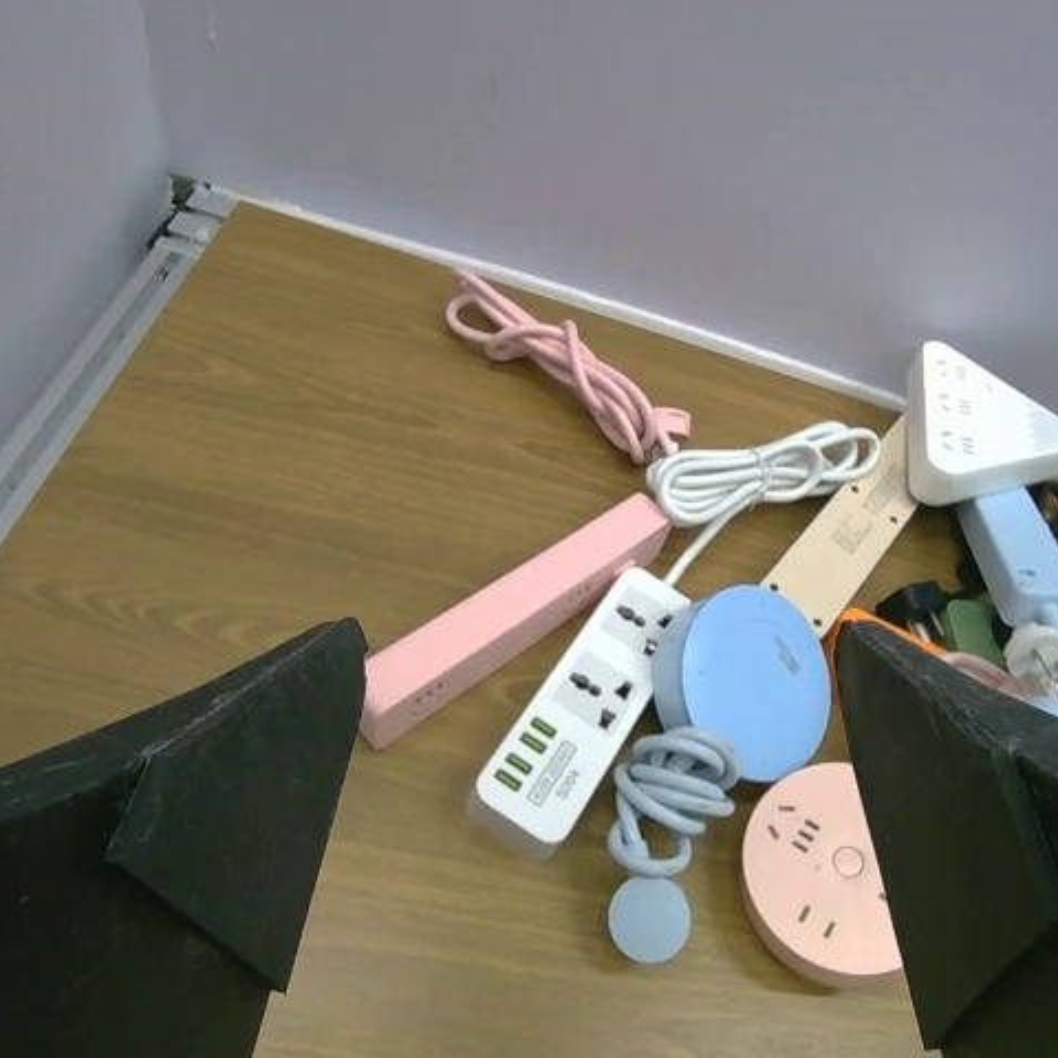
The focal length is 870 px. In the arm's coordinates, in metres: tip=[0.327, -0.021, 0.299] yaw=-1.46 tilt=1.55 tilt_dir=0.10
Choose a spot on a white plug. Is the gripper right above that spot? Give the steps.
White plug: pixel (532, 792)
Going straight down, the gripper lands at: (425, 976)
Error right in the picture ≈ 0.035 m
Error up in the picture ≈ 0.074 m
Picture right, in the arm's axes = (cos(yaw), sin(yaw)) = (cos(-1.46), sin(-1.46)) = (0.111, -0.994)
Picture up, in the arm's axes = (-sin(yaw), cos(yaw)) = (0.994, 0.111)
Move = error right × picture right + error up × picture up = 0.035 × (0.111, -0.994) + 0.074 × (0.994, 0.111) = (0.077, -0.027) m
Target = tip + move = (0.327, -0.021) + (0.077, -0.027) = (0.404, -0.048) m
Distance to move = √(0.077² + (-0.027)²) = 0.082 m
Lined up (within 0.02 m)? 0.082 ≥ 0.02, so no
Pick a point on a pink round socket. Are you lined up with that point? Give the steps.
Pink round socket: pixel (816, 904)
Going straight down, the gripper lands at: (425, 976)
Error right in the picture ≈ 0.171 m
Error up in the picture ≈ 0.031 m
Picture right, in the arm's axes = (cos(yaw), sin(yaw)) = (cos(-1.46), sin(-1.46)) = (0.111, -0.994)
Picture up, in the arm's axes = (-sin(yaw), cos(yaw)) = (0.994, 0.111)
Move = error right × picture right + error up × picture up = 0.171 × (0.111, -0.994) + 0.031 × (0.994, 0.111) = (0.050, -0.167) m
Target = tip + move = (0.327, -0.021) + (0.050, -0.167) = (0.377, -0.188) m
Distance to move = √(0.050² + (-0.167)²) = 0.174 m
Lined up (within 0.02 m)? 0.174 ≥ 0.02, so no
